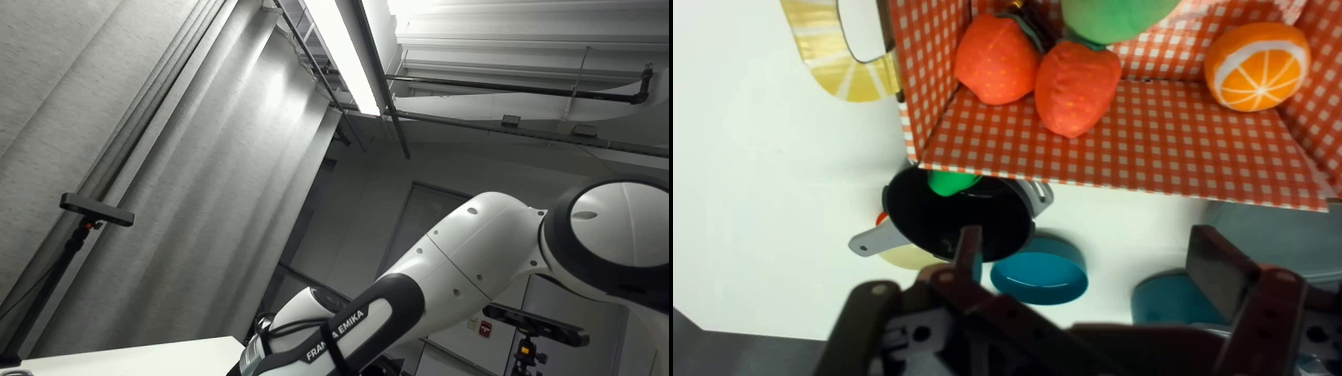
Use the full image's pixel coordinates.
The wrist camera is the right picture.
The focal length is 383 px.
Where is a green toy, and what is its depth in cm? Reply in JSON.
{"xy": [1112, 15], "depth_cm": 19.9}
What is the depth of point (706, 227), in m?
0.496
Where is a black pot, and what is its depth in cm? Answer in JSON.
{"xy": [956, 220], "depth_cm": 33.9}
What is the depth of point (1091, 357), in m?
0.075
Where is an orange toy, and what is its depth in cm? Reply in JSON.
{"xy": [1258, 67], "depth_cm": 22.8}
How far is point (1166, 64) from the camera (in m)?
0.277
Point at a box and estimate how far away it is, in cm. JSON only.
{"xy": [1143, 141], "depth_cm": 25.3}
